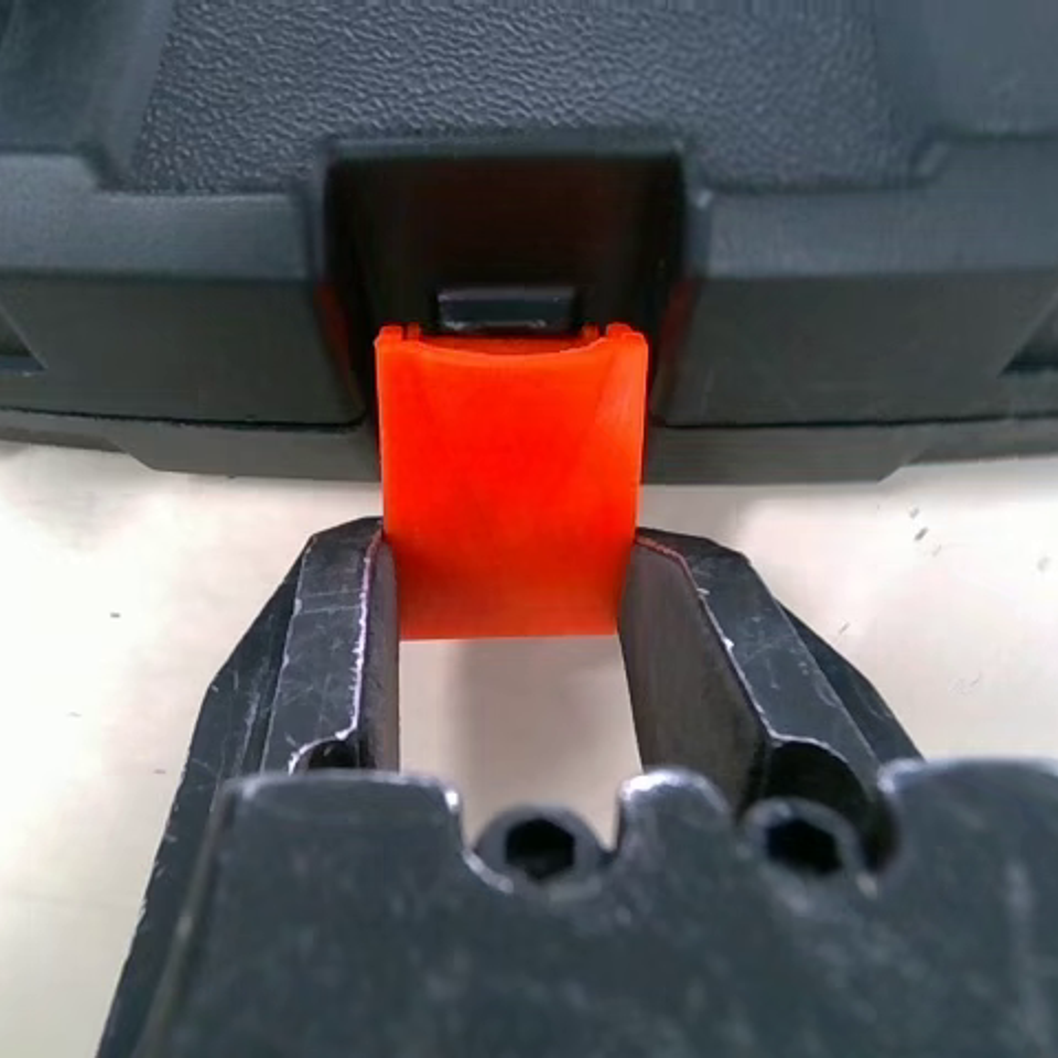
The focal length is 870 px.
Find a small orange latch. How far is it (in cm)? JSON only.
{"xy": [510, 435], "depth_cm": 8.7}
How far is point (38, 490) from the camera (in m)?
0.139
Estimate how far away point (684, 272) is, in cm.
8.3
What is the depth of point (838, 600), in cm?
12.8
